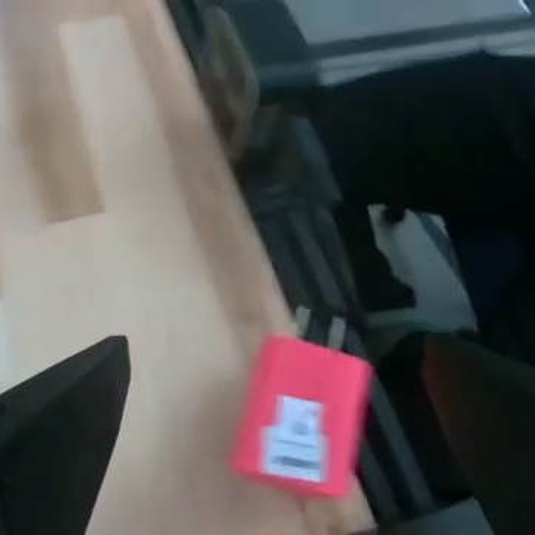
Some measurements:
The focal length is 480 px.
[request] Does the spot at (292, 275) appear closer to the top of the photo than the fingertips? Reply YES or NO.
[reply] YES
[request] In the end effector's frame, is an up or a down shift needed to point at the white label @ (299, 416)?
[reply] down
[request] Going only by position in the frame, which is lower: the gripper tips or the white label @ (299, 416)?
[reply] the white label @ (299, 416)
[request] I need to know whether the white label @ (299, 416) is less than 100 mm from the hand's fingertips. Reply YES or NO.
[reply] YES
